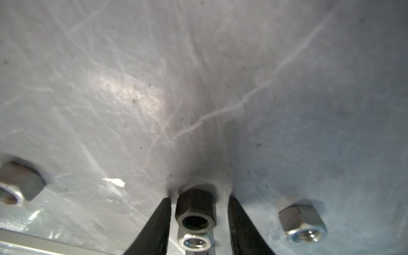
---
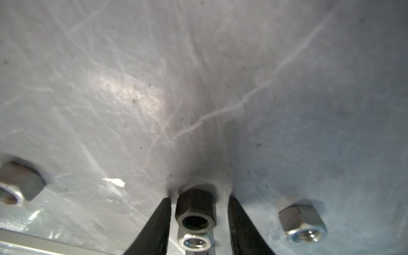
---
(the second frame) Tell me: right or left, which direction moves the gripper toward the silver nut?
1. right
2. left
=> 1
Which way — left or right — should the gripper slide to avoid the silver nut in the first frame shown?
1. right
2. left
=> 2
